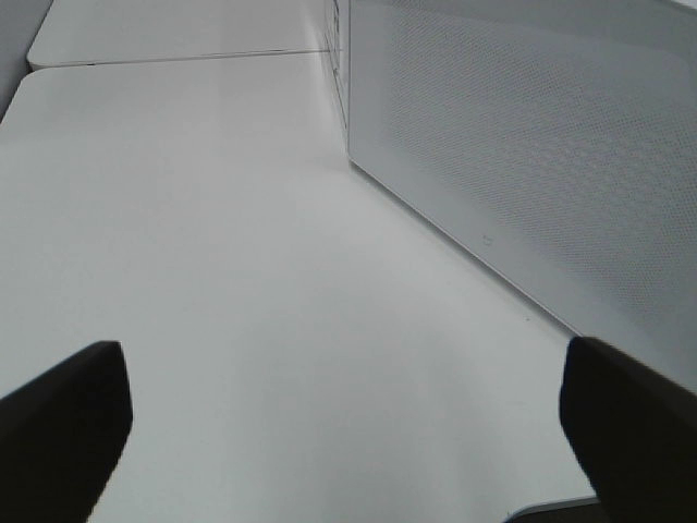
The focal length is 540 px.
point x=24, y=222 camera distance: 498 mm.
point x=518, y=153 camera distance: 354 mm.
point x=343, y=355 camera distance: 410 mm.
